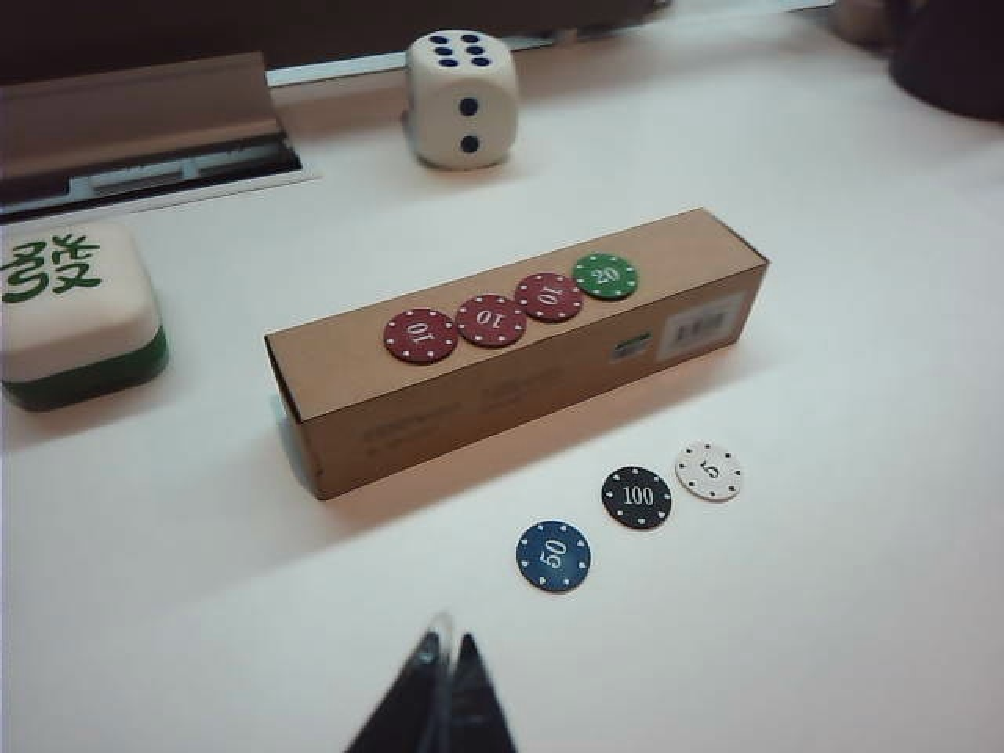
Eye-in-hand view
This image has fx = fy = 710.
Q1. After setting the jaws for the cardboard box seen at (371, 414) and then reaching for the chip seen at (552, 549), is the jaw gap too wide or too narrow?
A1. too wide

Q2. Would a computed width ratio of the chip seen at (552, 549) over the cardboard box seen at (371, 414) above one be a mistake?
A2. yes

